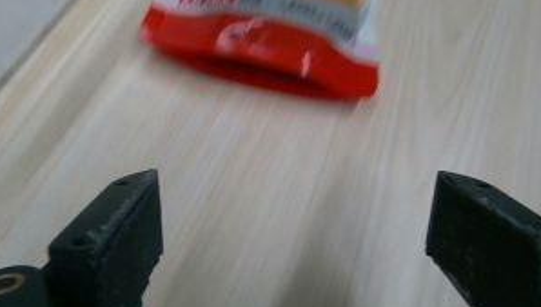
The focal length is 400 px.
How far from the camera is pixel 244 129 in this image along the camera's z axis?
0.147m

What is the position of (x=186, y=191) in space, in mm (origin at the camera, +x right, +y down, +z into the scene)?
(-29, 13, 133)

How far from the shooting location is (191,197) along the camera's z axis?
0.132 meters

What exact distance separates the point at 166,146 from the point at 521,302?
11.1 cm

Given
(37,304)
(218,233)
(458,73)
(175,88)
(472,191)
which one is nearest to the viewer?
(37,304)

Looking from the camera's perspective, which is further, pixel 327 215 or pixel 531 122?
pixel 531 122

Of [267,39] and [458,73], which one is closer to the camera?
[267,39]

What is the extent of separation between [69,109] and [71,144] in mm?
14

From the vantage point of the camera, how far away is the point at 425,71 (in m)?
0.174

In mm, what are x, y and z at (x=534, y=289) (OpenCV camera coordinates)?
(46, 24, 68)

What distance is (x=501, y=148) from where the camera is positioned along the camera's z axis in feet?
0.530

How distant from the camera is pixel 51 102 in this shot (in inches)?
5.51

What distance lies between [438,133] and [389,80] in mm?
30

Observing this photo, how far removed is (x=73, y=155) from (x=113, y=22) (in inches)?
2.39

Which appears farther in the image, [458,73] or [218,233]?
[458,73]

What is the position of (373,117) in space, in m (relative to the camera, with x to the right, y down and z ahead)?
(0.041, -0.014, 0.159)

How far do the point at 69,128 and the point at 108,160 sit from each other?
0.062 ft

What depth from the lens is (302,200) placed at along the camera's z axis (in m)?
0.138

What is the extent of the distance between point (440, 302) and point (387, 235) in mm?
27

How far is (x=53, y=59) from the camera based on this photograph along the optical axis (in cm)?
14.8

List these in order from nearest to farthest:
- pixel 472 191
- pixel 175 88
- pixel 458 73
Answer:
pixel 472 191, pixel 175 88, pixel 458 73

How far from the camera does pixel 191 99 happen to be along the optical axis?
150 mm

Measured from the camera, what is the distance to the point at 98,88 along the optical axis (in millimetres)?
146
